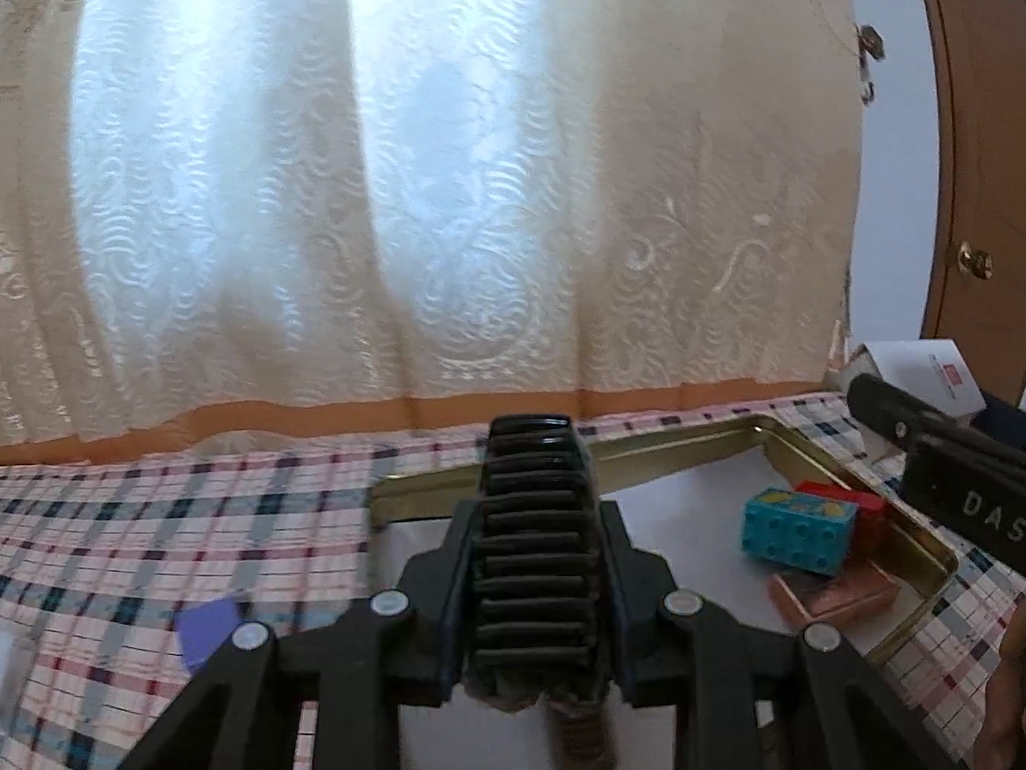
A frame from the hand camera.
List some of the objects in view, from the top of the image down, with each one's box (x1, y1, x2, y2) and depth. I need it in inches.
- gold rimmed tray: [369, 415, 958, 666], 8.0 in
- red toy block: [795, 480, 888, 555], 8.5 in
- blue toy block: [741, 488, 858, 577], 8.3 in
- purple block: [174, 599, 242, 674], 6.7 in

